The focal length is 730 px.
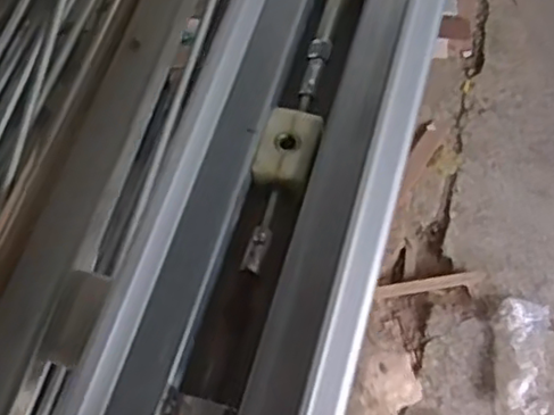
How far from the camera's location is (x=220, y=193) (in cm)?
57.9

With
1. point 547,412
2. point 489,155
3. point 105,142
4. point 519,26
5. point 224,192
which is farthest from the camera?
point 519,26

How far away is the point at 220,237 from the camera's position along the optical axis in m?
0.568

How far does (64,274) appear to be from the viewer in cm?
64.9

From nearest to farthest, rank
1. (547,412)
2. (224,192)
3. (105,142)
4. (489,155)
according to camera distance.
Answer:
1. (224,192)
2. (105,142)
3. (547,412)
4. (489,155)

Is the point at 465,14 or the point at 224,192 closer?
the point at 224,192

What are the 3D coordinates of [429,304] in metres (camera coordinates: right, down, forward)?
(0.326, 0.206, 1.567)

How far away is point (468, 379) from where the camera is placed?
1.466 metres

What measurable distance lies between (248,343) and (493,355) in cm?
104.7

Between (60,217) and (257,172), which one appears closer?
(257,172)

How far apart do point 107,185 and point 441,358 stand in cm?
100.6

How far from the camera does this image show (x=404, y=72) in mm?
617

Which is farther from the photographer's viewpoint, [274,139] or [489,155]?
[489,155]

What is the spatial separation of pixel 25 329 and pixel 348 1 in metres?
0.418

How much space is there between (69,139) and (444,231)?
1098mm

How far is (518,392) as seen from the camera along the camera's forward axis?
1436mm

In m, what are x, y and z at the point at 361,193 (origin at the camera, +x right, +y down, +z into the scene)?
(0.065, -0.011, 0.563)

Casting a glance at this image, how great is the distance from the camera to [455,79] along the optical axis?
179.1 centimetres

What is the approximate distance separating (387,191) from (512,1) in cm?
154.9

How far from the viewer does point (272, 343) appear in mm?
520

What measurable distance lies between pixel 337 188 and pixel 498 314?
1042 millimetres

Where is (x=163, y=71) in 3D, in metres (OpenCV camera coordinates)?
(-0.115, -0.139, 0.744)

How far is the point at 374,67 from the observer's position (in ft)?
2.008
